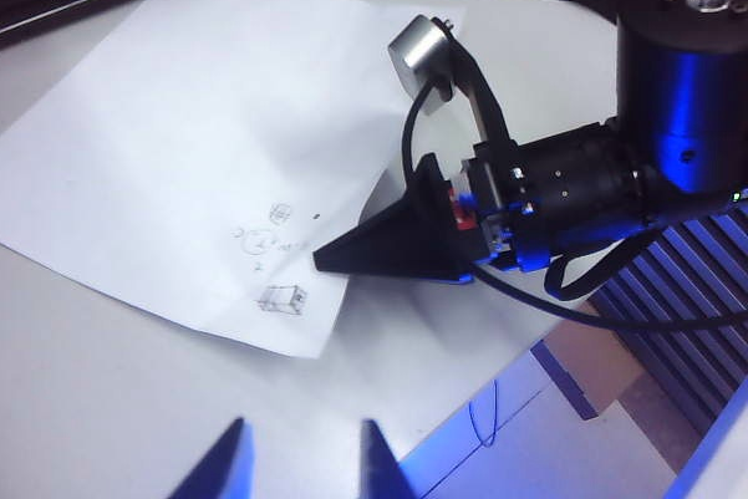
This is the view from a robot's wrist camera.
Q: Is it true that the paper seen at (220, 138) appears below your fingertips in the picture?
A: no
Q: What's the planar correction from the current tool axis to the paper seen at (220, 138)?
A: 7.8 cm left / 5.4 cm down
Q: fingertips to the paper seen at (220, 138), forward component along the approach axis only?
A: 25.4 cm
